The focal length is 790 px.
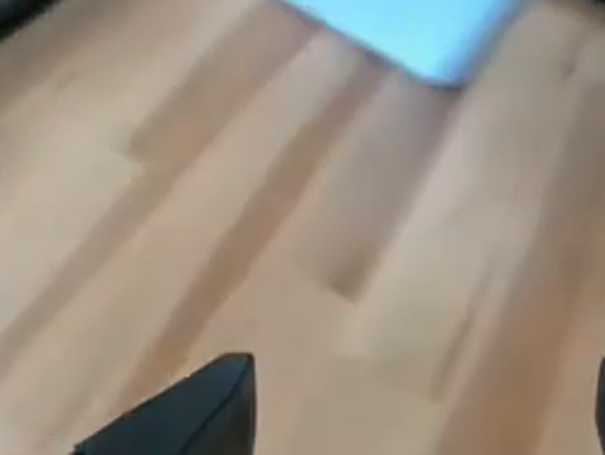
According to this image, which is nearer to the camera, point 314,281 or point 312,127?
point 314,281

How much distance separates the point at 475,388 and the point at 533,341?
0.041m

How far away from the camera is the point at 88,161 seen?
32.4cm

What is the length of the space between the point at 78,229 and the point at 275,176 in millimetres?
88

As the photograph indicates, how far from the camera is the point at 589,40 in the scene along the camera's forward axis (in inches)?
19.72

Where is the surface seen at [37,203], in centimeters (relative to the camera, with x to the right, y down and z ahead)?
(-9.8, -0.9, 30.5)

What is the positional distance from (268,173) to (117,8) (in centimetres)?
11.2

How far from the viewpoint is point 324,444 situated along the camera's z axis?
0.278m

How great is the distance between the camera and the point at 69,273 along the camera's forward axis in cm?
29.1

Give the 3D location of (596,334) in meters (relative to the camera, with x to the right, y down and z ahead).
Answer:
(0.135, 0.049, 0.349)

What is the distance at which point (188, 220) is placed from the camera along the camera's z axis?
32.0 cm

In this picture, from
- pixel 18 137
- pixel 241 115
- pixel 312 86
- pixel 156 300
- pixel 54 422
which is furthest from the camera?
pixel 312 86

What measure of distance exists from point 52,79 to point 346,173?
0.132 metres

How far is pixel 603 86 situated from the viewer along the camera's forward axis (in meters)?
0.472

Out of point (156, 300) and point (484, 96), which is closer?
point (156, 300)

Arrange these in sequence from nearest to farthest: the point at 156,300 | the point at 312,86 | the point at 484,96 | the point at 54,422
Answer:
the point at 54,422 → the point at 156,300 → the point at 312,86 → the point at 484,96

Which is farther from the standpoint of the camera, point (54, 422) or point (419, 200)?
point (419, 200)

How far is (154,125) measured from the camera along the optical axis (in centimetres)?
34.6

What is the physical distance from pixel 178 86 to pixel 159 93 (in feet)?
0.035

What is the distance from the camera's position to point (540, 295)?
0.352 meters

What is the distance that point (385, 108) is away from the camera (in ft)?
1.304

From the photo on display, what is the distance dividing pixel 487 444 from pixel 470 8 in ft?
0.674

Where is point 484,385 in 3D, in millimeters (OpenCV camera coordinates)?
(75, 64, 314)
